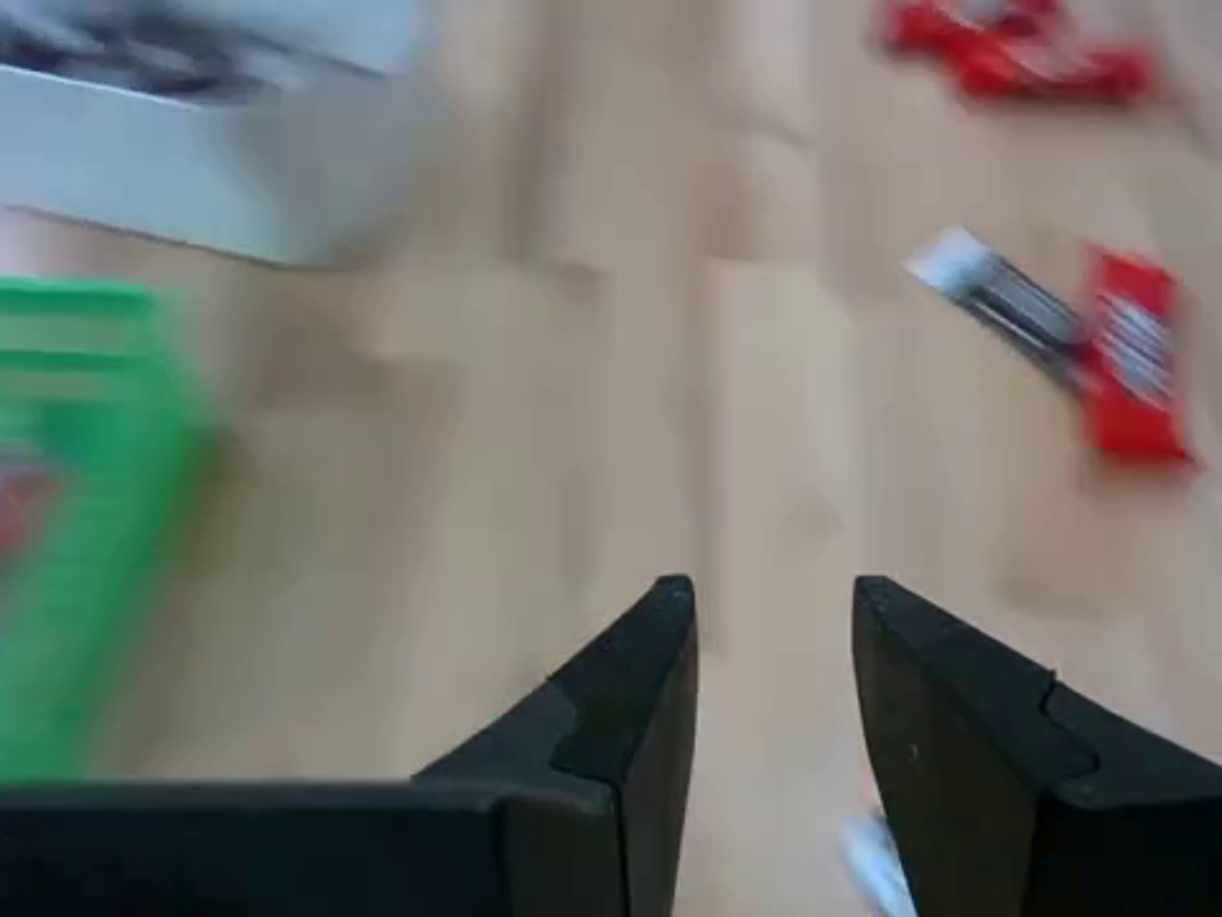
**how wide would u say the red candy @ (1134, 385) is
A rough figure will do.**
0.03 m

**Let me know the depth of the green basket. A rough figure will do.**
0.26 m

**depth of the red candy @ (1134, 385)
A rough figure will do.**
0.28 m

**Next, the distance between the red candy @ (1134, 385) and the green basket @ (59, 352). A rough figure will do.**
0.36 m

